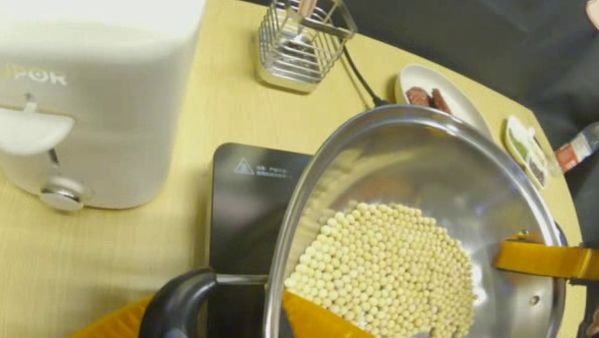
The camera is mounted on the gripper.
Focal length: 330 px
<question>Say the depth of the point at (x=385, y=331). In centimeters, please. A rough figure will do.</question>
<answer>20 centimeters</answer>
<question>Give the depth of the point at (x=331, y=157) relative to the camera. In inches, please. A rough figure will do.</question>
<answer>6 inches</answer>
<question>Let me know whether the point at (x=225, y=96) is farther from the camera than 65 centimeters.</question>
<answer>no</answer>
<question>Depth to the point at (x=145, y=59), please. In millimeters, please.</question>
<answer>97 millimeters</answer>
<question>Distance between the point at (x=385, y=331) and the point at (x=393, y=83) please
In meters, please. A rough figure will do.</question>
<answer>0.39 meters</answer>
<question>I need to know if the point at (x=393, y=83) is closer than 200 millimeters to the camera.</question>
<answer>no</answer>
